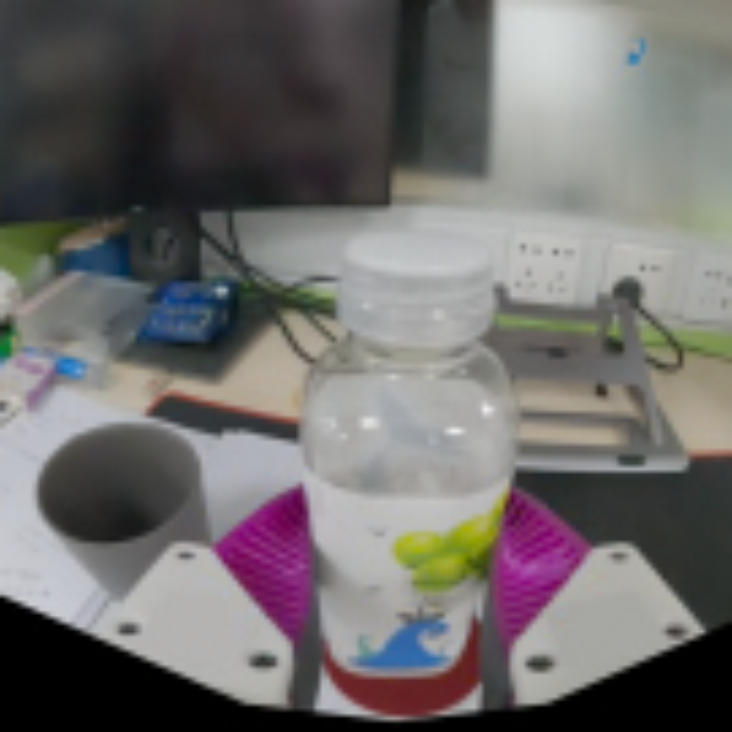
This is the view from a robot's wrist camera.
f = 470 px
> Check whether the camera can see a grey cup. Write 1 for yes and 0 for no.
1
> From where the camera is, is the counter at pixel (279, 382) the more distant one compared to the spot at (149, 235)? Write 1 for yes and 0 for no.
0
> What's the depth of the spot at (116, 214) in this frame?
45.7 cm
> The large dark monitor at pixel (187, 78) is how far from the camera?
38.8 cm
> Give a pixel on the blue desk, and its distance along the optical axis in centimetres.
I don't see a blue desk.
